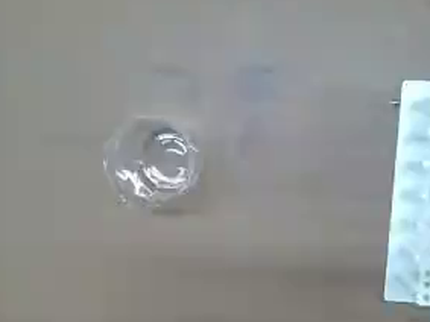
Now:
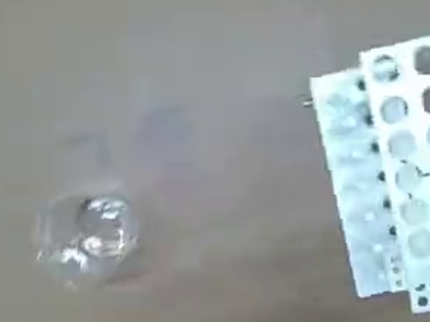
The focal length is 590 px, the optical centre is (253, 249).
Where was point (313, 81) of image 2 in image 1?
[406, 84]
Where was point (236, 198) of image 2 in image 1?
[299, 171]
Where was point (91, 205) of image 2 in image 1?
[161, 137]
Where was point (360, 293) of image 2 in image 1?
[386, 298]
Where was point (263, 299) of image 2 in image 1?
[294, 273]
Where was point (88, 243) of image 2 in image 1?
[150, 171]
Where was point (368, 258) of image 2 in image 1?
[405, 266]
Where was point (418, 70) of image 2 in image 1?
out of view
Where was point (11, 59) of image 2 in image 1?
out of view
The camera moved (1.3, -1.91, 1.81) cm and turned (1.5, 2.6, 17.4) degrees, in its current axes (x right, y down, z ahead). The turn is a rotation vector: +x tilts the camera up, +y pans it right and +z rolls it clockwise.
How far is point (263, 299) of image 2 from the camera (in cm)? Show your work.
Same point in image 1: (294, 273)
Lens distortion: small
Corrected for the turn = (294, 273) rotated by (-1.5, -2.6, -17.4) degrees = (275, 279)
Parallax in y = 279 − 299 = -20 px
Pixels from centre = 279 − 249 = 30 px
Depth = (focal length × move down − pixels from centre × move ahead) / parallax = (590 × (-1.91) − 30 × 1.81) / (-20) = (-1126.9 − 54.3) / (-20) = -1181.2 / (-20) = 59.1 cm
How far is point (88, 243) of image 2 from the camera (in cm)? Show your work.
Same point in image 1: (150, 171)
Lens distortion: small
Corrected for the turn = (150, 171) rotated by (-1.5, -2.6, -17.4) degrees = (106, 224)
Parallax in y = 224 − 243 = -19 px
Pixels from centre = 224 − 249 = -25 px
Depth = (focal length × move down − pixels from centre × move ahead) / parallax = (590 × (-1.91) − (-25) × 1.81) / (-19) = (-1126.9 − (-45.25)) / (-19) = -1081.65 / (-19) = 56.9 cm
